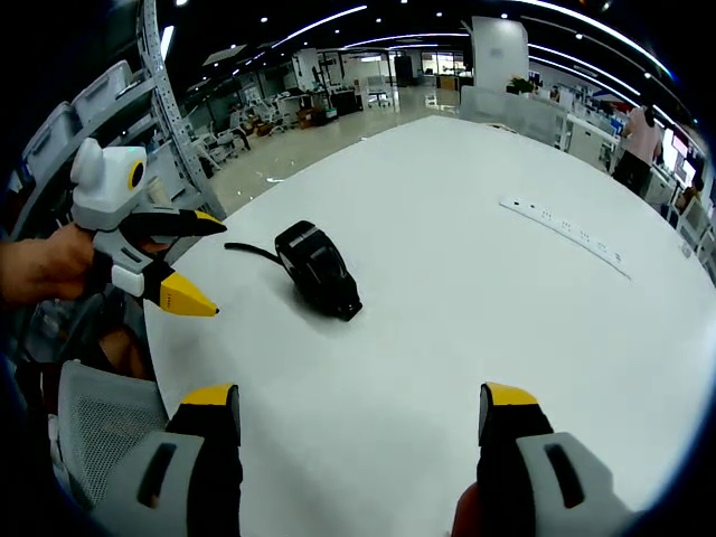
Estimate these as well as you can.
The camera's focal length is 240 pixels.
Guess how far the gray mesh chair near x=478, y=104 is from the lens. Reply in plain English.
It's roughly 72 centimetres from the lens.
